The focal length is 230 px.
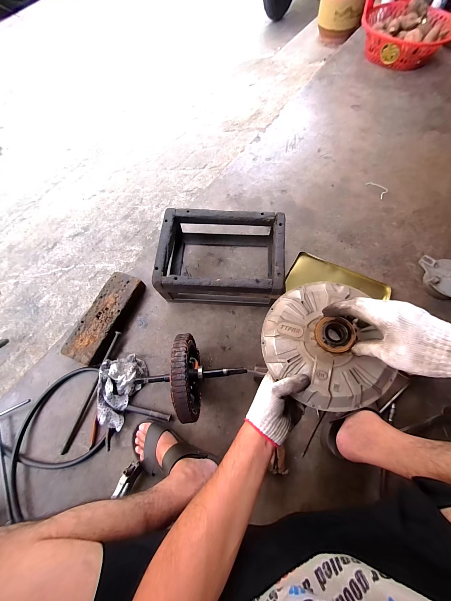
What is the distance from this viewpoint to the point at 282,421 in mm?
360

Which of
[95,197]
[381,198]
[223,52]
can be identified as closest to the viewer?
[381,198]

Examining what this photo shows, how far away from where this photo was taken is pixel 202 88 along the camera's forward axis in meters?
1.447

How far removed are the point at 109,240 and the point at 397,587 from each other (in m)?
1.043

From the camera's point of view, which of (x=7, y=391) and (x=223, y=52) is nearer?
(x=7, y=391)

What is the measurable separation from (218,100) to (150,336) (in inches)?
53.44

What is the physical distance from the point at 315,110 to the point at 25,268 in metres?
1.436

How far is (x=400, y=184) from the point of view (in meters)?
0.893

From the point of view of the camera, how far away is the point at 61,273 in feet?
2.829

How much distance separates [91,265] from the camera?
0.856m

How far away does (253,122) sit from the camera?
3.609 feet

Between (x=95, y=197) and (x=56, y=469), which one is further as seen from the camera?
(x=95, y=197)

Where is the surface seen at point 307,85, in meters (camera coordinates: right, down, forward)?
(0.411, -1.077, 1.155)

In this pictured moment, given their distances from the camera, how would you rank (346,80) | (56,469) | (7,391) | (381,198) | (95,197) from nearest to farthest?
1. (56,469)
2. (7,391)
3. (381,198)
4. (95,197)
5. (346,80)

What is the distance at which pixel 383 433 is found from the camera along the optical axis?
0.460 metres

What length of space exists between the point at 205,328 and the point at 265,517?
0.490m

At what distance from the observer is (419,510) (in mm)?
298

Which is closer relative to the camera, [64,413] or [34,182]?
[64,413]

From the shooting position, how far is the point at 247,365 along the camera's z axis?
67.9 centimetres

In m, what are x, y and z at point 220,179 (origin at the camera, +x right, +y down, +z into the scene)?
(-0.019, -0.492, 0.943)

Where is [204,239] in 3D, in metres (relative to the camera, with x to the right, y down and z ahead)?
(-0.077, -0.220, 0.831)

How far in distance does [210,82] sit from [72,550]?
2.041m

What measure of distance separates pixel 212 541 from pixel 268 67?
6.465 ft
